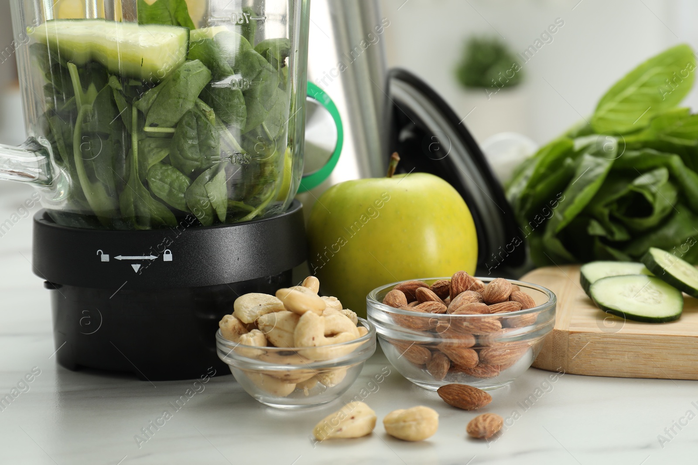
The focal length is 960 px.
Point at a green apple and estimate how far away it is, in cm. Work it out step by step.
Location: (389, 234)
Opposite edges: (310, 251), (471, 217)
Size in the image = sqrt((471 - 310)^2 + (251 - 217)^2) = 165 px
Actual size ≈ 8.1 cm
Distance = focal length * actual size / size in the image = 960 * 8.1 / 165 = 47.1 cm
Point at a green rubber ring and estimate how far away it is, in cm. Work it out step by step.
Location: (334, 157)
Opposite edges: (317, 185), (327, 95)
Size in the image = sqrt((327 - 317)^2 + (185 - 95)^2) = 91 px
Actual size ≈ 4.8 cm
Distance = focal length * actual size / size in the image = 960 * 4.8 / 91 = 50.6 cm
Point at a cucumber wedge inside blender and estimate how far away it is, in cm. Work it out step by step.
Location: (118, 45)
Opposite edges: (30, 33), (185, 54)
Size in the image = sqrt((185 - 30)^2 + (54 - 33)^2) = 156 px
Actual size ≈ 6.4 cm
Distance = focal length * actual size / size in the image = 960 * 6.4 / 156 = 39.4 cm
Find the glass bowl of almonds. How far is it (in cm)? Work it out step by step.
Location: (461, 328)
Opposite edges: (376, 328), (551, 328)
Size in the image = 551 - 376 = 175 px
Actual size ≈ 7.4 cm
Distance = focal length * actual size / size in the image = 960 * 7.4 / 175 = 40.6 cm
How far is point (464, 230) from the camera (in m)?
0.489
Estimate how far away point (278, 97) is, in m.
0.432
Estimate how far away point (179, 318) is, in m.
0.415
